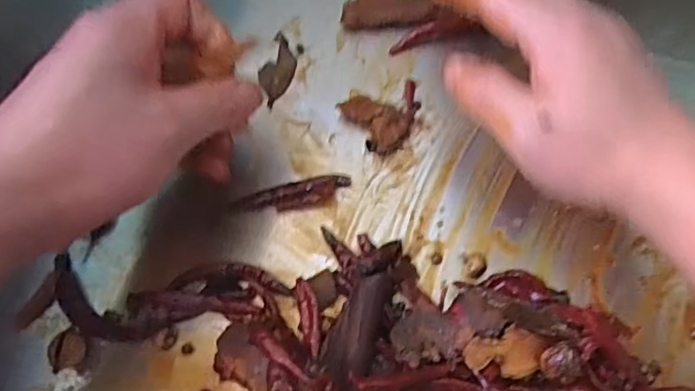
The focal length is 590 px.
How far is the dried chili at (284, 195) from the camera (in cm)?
30.9
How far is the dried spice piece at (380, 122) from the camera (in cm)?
31.6
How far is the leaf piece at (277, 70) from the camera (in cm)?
32.4
